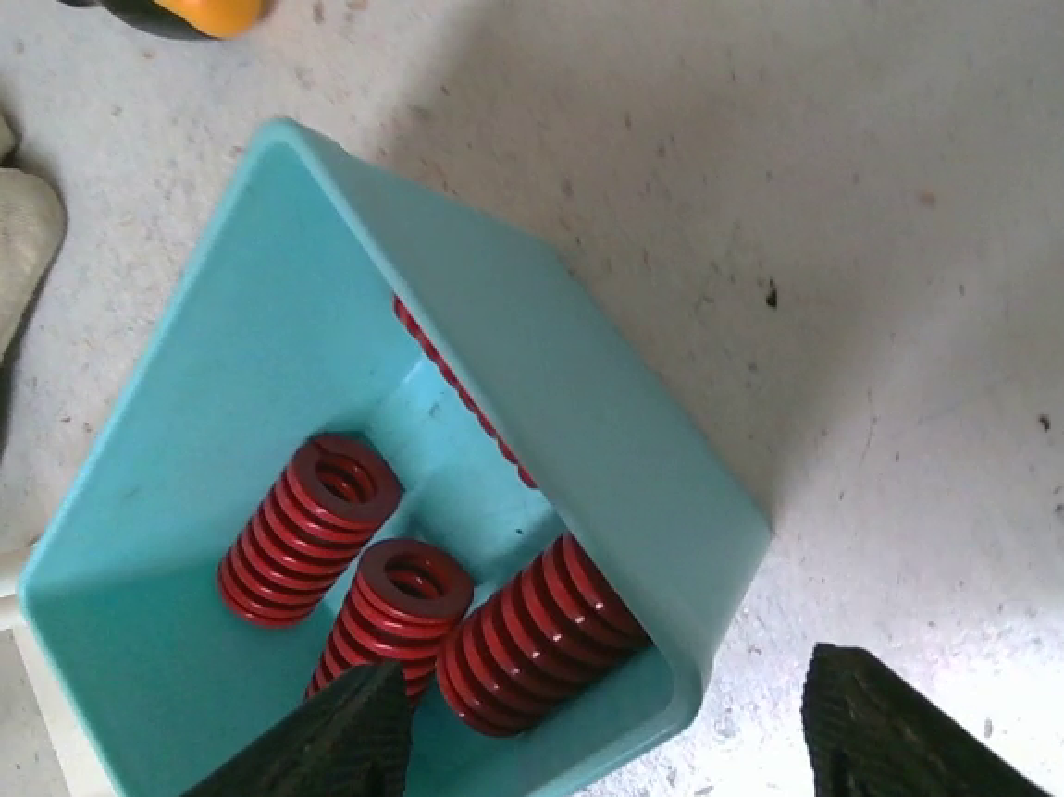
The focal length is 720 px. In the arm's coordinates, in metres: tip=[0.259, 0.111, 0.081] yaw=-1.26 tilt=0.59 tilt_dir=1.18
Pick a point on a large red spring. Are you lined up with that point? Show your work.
Large red spring: pixel (335, 494)
Spot straight below the gripper: (745, 562)
Gap right in the picture ≈ -0.104 m
Gap up in the picture ≈ 0.009 m
Picture right, in the arm's axes = (cos(yaw), sin(yaw)) = (cos(-1.26), sin(-1.26)) = (0.306, -0.952)
Picture up, in the arm's axes = (-sin(yaw), cos(yaw)) = (0.952, 0.306)
Move = gap right × picture right + gap up × picture up = -0.104 × (0.306, -0.952) + 0.009 × (0.952, 0.306) = (-0.023, 0.102) m
Target = tip + move = (0.259, 0.111) + (-0.023, 0.102) = (0.236, 0.213) m
Distance to move = √((-0.023)² + 0.102²) = 0.105 m
Lined up (within 0.02 m)? 0.105 ≥ 0.02, so no
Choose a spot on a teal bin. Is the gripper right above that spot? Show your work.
Teal bin: pixel (282, 346)
Spot straight below the gripper: (745, 562)
Gap right in the picture ≈ -0.086 m
Gap up in the picture ≈ 0.047 m
Picture right, in the arm's axes = (cos(yaw), sin(yaw)) = (cos(-1.26), sin(-1.26)) = (0.306, -0.952)
Picture up, in the arm's axes = (-sin(yaw), cos(yaw)) = (0.952, 0.306)
Move = gap right × picture right + gap up × picture up = -0.086 × (0.306, -0.952) + 0.047 × (0.952, 0.306) = (0.018, 0.096) m
Target = tip + move = (0.259, 0.111) + (0.018, 0.096) = (0.277, 0.207) m
Distance to move = √(0.018² + 0.096²) = 0.098 m
Lined up (within 0.02 m)? 0.098 ≥ 0.02, so no
